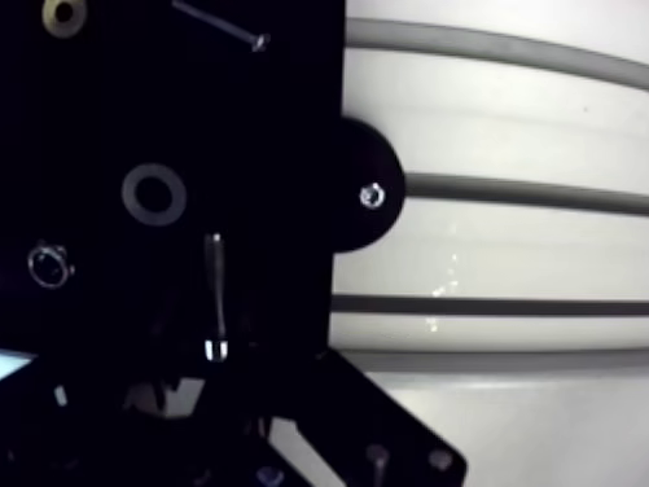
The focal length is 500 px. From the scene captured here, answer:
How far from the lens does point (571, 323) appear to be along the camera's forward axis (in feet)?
0.65

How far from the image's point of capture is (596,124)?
0.504ft

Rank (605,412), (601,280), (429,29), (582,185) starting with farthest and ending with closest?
1. (605,412)
2. (601,280)
3. (582,185)
4. (429,29)

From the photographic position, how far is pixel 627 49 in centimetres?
13.9

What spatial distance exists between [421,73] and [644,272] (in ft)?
0.43

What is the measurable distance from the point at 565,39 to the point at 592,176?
5.2 cm

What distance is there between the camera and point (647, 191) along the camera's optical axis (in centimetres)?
16.5

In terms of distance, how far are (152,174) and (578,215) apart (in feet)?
0.51

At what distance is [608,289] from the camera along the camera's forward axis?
0.613 ft

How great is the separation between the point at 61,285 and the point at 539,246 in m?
0.18

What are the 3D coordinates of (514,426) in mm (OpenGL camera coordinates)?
(92, -87, -214)

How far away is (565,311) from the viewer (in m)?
0.19

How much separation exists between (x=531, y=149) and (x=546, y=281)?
57mm

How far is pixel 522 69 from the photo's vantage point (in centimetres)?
14.6

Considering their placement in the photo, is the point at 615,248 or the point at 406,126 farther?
the point at 615,248

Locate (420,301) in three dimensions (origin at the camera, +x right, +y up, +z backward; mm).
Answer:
(37, -22, -191)

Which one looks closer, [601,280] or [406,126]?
[406,126]

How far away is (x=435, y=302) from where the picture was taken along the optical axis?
192 millimetres

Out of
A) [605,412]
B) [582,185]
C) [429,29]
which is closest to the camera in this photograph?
[429,29]

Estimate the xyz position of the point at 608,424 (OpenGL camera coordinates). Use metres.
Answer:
(0.148, -0.092, -0.215)

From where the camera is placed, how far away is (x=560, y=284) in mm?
186

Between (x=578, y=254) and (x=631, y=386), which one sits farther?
(x=631, y=386)

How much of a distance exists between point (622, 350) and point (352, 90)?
0.17 meters
